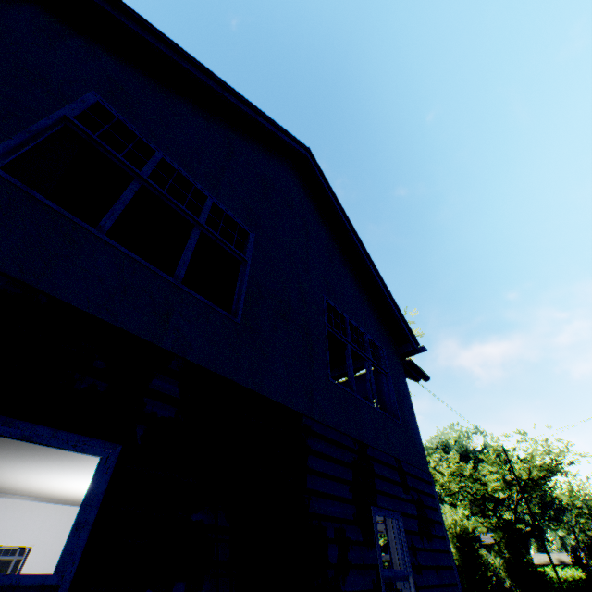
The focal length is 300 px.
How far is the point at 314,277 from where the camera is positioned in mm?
6668

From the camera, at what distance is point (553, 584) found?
28250 mm

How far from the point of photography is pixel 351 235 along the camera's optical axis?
888cm

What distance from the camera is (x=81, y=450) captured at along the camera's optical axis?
7.04ft

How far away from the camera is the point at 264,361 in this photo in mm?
4117

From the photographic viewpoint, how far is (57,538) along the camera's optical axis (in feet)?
28.8

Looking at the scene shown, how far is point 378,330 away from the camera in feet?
28.1

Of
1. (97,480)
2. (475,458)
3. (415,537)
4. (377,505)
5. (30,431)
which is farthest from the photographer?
(475,458)

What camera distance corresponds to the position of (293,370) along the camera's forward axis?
4559 mm

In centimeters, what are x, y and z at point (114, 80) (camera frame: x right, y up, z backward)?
(-260, 307, -423)

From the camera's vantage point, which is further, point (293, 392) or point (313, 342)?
point (313, 342)

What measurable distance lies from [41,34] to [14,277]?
336cm

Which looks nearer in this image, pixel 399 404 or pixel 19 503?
pixel 399 404

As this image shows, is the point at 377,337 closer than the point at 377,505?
No

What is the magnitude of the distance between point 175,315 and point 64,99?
2.81m

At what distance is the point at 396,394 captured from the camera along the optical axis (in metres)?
7.46

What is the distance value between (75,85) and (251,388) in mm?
4300

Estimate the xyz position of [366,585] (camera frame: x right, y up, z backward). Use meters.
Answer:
(0.90, -3.70, -3.78)

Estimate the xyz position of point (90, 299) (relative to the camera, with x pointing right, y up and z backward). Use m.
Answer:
(-1.85, -0.03, -2.66)

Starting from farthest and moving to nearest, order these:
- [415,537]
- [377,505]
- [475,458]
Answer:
[475,458], [415,537], [377,505]

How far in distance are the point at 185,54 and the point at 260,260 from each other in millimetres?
3712

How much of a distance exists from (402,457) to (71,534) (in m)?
5.94

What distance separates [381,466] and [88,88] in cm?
728
